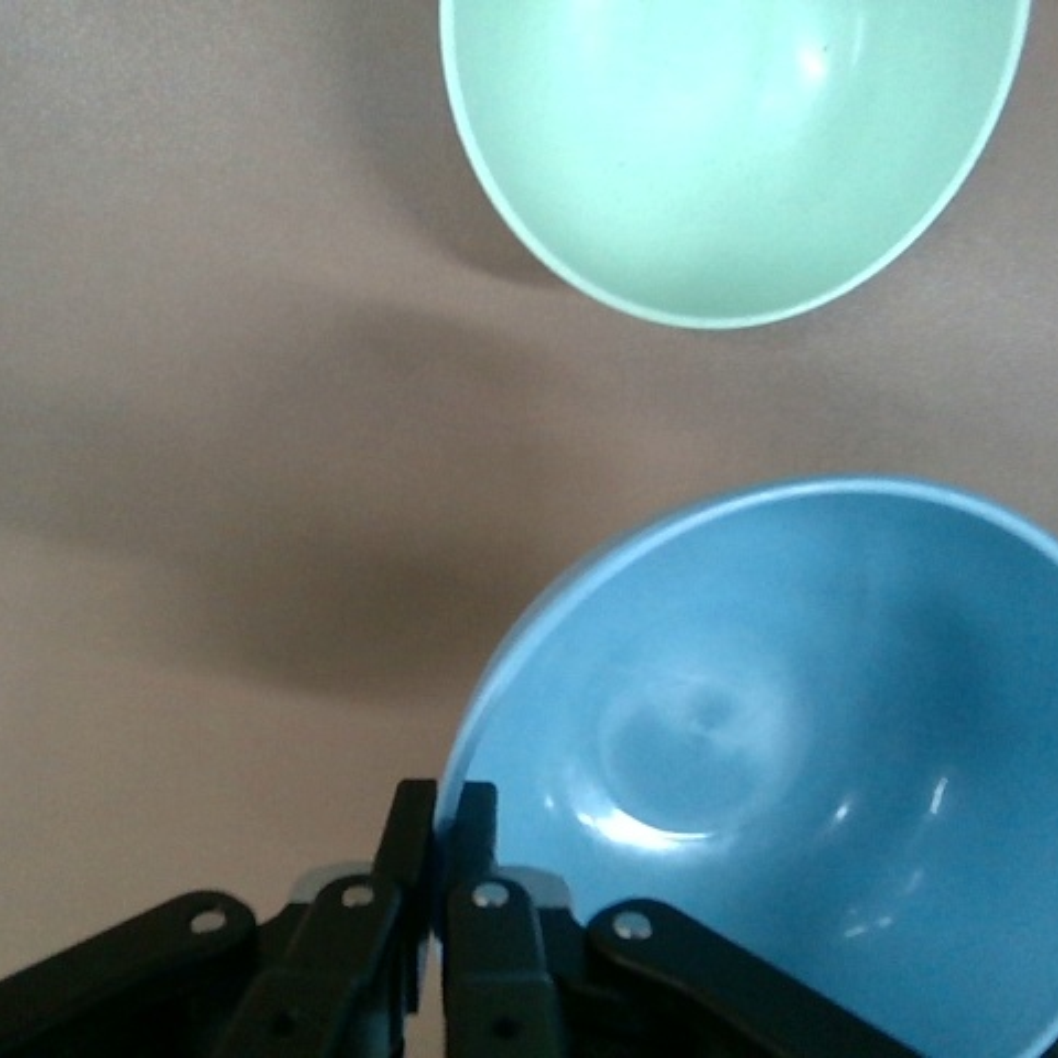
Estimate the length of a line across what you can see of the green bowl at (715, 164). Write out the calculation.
Actual span ≈ 12.1 cm
Edge pixels: (472, 164), (973, 164)
Span in pixels = 973 − 472 = 501 px
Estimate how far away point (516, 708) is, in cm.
17.5
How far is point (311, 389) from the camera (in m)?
0.268
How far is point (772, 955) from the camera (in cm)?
18.9
